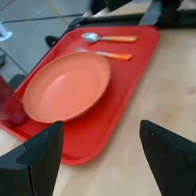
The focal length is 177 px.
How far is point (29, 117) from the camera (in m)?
0.489
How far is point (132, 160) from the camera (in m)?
0.319
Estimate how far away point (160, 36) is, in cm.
51.0
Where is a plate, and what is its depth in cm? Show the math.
Pixel: (67, 87)
Edges: (28, 116), (105, 58)
Size in pixels = √((105 − 28)² + (116 − 58)²) = 96 px
True size ≈ 24.9 cm
Distance from the camera = focal length × true size ÷ size in pixels = 177 × 24.9 ÷ 96 = 45.9 cm
